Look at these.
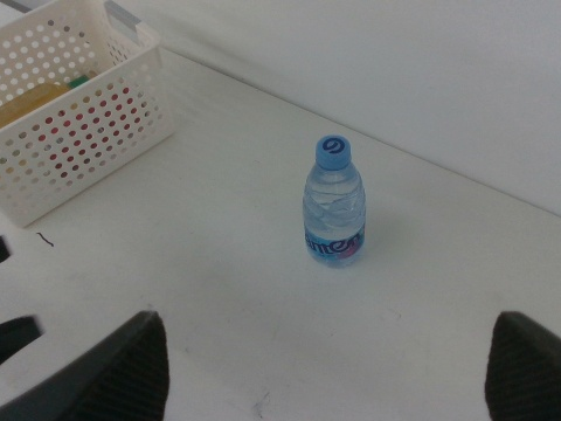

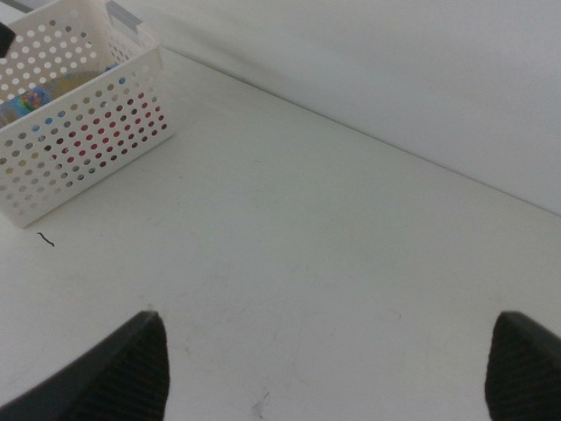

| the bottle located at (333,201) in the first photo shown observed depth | 49.8 centimetres |
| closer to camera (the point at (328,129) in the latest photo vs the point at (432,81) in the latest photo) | The point at (432,81) in the latest photo |
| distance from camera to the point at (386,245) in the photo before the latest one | 60.4 centimetres |
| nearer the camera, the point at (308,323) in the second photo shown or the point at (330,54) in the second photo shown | The point at (308,323) in the second photo shown |
